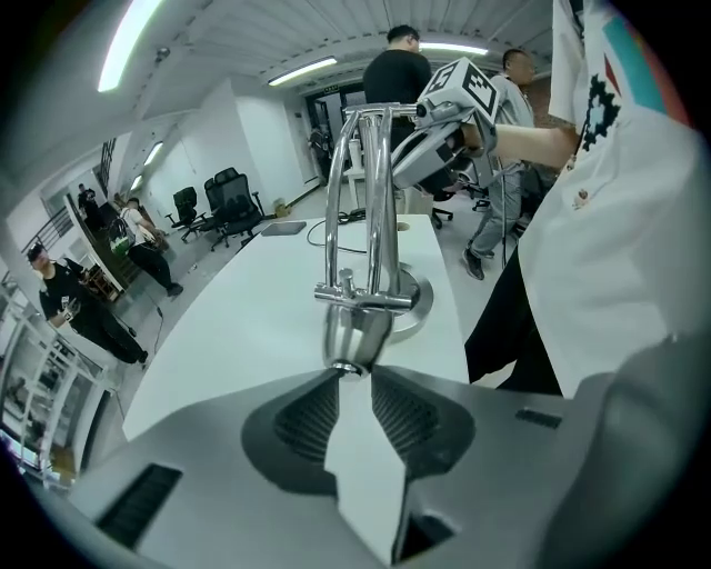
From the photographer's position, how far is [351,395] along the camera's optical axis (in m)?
0.19

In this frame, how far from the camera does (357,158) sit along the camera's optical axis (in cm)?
139.6

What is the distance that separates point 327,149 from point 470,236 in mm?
4124

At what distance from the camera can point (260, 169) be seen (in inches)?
100.39

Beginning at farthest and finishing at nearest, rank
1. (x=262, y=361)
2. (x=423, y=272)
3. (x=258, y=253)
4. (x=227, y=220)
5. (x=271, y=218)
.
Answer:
(x=271, y=218) > (x=227, y=220) > (x=258, y=253) > (x=423, y=272) > (x=262, y=361)

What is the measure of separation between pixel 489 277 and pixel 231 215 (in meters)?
3.27

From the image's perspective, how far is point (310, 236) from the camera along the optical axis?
1.561ft

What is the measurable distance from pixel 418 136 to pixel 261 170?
3.63m

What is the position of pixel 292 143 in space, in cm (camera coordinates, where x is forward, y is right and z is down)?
(317.9, -150.0, -337.6)

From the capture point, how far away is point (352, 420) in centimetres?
16.4

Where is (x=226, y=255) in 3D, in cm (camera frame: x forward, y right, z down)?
(241.7, -219.3, -50.8)

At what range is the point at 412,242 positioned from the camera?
379mm

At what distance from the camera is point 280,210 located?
3.18 metres

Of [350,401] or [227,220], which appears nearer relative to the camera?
[350,401]

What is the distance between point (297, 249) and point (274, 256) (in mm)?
65

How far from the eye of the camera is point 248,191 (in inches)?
78.88

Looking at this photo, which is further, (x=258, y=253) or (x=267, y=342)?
(x=258, y=253)

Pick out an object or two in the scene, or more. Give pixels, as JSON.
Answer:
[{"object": "cone", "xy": [357, 340]}]
